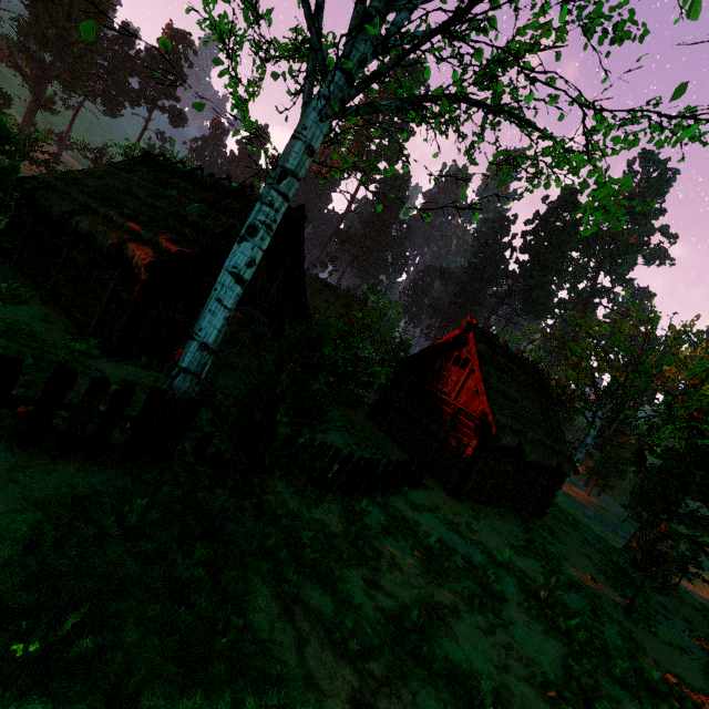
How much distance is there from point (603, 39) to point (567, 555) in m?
18.7

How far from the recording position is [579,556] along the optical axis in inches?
671

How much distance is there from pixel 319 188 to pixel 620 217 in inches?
3001

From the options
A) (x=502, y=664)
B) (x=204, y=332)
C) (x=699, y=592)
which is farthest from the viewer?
(x=699, y=592)

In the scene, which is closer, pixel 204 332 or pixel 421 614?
pixel 204 332

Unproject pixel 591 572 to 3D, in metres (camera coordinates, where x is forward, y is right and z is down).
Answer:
(15.63, 10.43, 9.60)

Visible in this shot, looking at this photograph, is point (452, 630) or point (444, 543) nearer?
point (452, 630)

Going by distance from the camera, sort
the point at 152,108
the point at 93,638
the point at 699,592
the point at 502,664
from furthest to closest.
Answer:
the point at 152,108 → the point at 699,592 → the point at 502,664 → the point at 93,638

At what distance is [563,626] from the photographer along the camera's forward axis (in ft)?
30.9

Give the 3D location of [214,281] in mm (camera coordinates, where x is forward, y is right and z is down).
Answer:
(12922, -5108, -2645)

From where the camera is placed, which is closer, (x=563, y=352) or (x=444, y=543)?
(x=444, y=543)

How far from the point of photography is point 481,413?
16.4 m

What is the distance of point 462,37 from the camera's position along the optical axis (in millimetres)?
5309

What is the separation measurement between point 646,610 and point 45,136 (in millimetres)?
61110

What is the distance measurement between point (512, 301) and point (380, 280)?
25.9 metres

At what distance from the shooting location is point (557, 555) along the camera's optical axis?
15.2 m

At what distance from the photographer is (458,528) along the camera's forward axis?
12469 mm

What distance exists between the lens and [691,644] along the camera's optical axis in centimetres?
1346

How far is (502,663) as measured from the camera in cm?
718

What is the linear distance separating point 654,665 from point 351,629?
11211mm

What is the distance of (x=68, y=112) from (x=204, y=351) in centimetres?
10571

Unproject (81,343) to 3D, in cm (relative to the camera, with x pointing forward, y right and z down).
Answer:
(959, -738, -28)

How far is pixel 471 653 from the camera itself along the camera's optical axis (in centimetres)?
700
